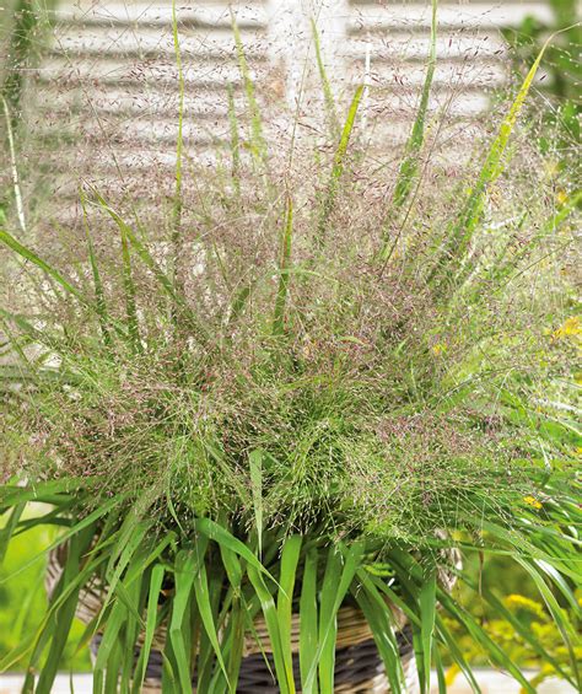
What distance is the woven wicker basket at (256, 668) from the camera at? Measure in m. I'd estimate 1.367 m.
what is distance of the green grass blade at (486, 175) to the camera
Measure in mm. It's about 1330 mm away.
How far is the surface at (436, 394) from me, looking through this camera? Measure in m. It's roughly 1.309 m from the lens.
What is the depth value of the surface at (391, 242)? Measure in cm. About 134.6 cm from the camera.
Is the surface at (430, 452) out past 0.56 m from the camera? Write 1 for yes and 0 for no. 1
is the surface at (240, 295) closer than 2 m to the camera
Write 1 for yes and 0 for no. 1
